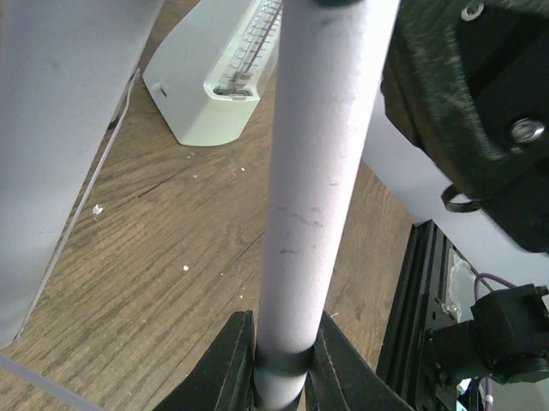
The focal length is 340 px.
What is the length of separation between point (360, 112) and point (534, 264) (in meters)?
0.780

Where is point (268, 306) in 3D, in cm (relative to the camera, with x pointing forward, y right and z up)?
(6.4, -0.2, -1.9)

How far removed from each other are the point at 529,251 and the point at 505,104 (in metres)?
0.046

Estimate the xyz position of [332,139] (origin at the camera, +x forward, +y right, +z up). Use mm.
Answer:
(45, 7, 9)

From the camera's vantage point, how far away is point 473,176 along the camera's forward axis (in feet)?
0.319

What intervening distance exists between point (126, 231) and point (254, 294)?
12.8cm

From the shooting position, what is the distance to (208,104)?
0.332 m

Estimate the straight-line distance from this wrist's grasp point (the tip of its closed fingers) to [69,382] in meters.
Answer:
0.180

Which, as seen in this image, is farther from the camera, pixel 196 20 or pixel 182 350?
pixel 196 20

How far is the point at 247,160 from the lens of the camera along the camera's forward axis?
418mm

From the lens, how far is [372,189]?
0.593 meters

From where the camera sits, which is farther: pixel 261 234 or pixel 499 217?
pixel 261 234

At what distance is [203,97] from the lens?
1.079ft

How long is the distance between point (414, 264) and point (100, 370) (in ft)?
1.591

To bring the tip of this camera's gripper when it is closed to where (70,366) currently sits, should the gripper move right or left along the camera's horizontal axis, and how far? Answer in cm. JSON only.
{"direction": "left", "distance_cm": 12.9}

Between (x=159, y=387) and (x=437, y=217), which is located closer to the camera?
(x=159, y=387)

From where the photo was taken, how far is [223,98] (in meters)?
0.339

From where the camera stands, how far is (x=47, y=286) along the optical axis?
220 millimetres

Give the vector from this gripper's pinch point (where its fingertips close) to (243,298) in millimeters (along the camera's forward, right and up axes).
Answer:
(215, -33, -48)

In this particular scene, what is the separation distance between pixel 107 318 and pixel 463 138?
241mm

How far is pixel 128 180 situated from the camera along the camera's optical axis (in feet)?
0.982

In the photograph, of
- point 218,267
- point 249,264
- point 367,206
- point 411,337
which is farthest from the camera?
point 367,206

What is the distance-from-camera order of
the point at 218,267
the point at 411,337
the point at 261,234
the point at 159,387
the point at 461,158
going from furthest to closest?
the point at 411,337, the point at 261,234, the point at 218,267, the point at 159,387, the point at 461,158

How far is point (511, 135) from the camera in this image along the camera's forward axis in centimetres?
9.4

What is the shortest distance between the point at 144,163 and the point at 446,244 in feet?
1.932

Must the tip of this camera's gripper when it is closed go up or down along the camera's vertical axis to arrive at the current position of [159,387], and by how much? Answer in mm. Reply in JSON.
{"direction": "down", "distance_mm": 89}

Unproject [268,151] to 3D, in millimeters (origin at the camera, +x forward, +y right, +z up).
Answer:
(456, -13, 77)
